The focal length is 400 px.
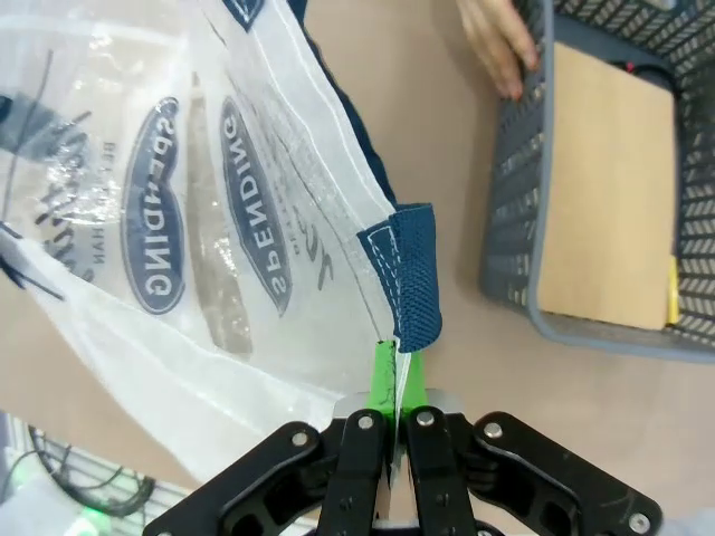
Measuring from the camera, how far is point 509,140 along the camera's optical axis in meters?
0.27

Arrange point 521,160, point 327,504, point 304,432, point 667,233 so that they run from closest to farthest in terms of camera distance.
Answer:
point 327,504
point 304,432
point 521,160
point 667,233

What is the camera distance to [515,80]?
9.76 inches

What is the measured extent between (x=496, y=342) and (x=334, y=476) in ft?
0.88

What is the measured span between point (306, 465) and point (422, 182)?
0.27 metres

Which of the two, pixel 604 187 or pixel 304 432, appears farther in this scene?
pixel 604 187

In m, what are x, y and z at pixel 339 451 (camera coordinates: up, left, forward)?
(-0.043, 0.005, 0.092)

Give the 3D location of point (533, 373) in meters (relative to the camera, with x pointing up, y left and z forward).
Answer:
(-0.085, -0.152, 0.323)

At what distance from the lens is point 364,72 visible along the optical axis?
32.1 cm

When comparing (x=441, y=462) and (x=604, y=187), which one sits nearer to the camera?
(x=441, y=462)

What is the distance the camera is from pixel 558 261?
303 mm

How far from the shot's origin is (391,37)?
32.0 centimetres

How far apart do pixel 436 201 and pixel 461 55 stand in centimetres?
14.1

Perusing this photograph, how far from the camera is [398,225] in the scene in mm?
122

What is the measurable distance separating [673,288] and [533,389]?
16.8cm

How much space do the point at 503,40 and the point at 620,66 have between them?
180 mm

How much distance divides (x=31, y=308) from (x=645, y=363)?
0.62 meters

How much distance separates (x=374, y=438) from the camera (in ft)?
0.31

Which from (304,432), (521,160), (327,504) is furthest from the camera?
(521,160)

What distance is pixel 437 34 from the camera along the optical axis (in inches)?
12.54

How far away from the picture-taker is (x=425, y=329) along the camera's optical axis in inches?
5.00

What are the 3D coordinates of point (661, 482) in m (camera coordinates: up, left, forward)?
(-0.239, -0.351, 0.329)

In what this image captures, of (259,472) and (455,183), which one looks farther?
(455,183)
